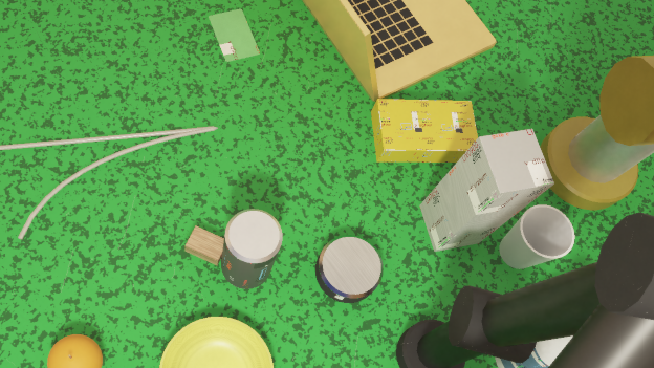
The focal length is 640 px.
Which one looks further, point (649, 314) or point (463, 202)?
point (463, 202)

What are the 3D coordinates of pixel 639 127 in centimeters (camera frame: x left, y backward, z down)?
(-36.9, -79.1, -6.6)

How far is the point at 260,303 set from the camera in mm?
814

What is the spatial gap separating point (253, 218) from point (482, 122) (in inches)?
17.16

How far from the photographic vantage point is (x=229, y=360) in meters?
0.773

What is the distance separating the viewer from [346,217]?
0.887 metres

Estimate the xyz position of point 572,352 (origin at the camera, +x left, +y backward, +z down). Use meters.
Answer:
(-0.156, -0.415, 0.108)

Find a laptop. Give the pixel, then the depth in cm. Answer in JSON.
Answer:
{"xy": [392, 8], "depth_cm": 103.5}

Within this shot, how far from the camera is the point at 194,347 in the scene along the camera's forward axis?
768 millimetres

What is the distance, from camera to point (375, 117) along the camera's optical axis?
938 mm

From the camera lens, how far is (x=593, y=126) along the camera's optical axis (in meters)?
0.906

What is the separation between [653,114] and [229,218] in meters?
0.527

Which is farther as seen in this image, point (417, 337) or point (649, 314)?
point (417, 337)

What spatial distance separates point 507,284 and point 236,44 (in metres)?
0.523

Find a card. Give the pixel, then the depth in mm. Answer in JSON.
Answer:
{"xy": [234, 35], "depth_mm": 973}

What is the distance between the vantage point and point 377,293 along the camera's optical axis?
0.851 metres

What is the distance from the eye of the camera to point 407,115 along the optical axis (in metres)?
0.928

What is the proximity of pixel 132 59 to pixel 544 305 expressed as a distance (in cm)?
67.4

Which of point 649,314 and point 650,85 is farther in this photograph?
point 650,85
